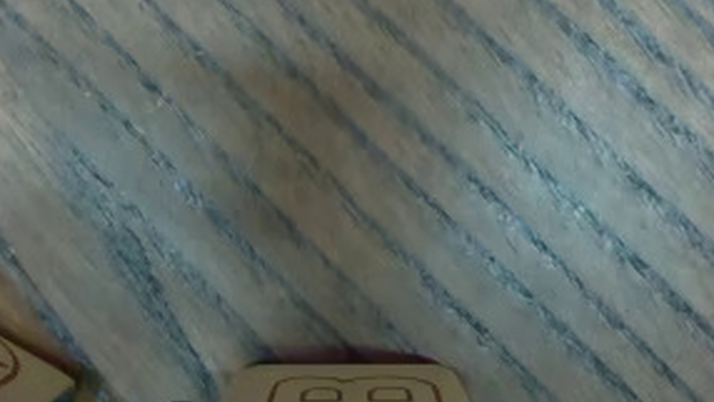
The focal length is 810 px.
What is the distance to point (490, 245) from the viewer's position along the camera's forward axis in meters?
0.11

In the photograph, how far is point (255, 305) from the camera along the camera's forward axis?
4.30 inches

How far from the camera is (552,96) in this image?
110 mm

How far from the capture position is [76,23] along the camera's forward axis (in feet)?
0.35

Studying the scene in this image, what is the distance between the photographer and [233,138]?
10.8cm

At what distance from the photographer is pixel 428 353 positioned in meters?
0.11

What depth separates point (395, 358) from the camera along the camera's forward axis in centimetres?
11.0

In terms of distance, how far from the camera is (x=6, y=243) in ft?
0.35

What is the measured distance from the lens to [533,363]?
111 millimetres

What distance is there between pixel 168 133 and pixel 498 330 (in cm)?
5.2

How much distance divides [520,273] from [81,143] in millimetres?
61

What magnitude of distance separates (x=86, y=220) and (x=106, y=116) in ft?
0.05

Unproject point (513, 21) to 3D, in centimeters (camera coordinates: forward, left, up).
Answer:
(10.9, -2.1, 2.5)

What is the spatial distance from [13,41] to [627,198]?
0.280ft

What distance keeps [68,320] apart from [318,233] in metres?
0.04

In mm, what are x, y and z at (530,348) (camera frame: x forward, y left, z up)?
(111, -24, -20)

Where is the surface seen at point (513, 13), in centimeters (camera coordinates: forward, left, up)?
(10.9, -2.1, 2.6)
